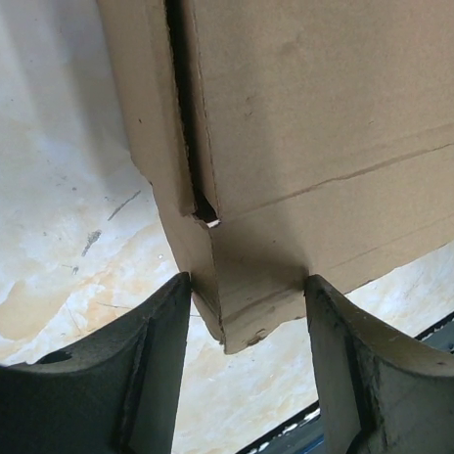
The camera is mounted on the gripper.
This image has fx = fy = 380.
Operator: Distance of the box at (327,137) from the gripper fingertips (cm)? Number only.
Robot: 6.3
